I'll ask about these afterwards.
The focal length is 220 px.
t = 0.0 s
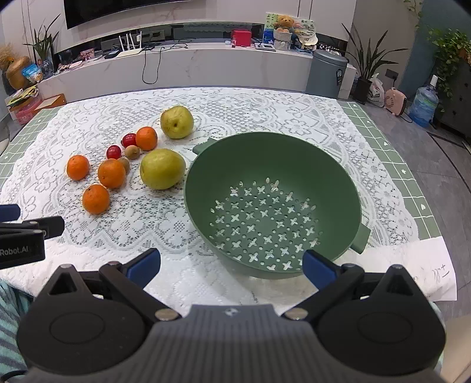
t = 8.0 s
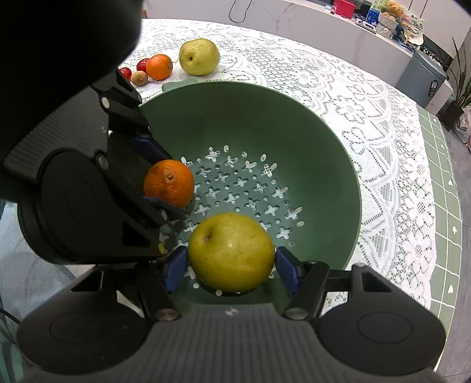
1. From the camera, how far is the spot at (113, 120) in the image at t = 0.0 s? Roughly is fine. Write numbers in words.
Forty-six centimetres
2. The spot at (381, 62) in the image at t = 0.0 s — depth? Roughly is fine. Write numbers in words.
One hundred twenty-two centimetres
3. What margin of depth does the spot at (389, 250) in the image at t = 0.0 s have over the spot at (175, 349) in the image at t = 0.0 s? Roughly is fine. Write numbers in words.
Twenty-three centimetres
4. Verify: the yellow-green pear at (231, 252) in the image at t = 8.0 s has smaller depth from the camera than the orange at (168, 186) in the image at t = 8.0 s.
Yes
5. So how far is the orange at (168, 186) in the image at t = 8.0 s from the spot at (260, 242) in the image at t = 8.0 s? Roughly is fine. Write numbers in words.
Nine centimetres
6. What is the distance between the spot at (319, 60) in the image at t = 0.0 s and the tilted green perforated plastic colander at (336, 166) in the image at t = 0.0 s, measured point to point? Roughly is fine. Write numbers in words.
One hundred thirty-five centimetres
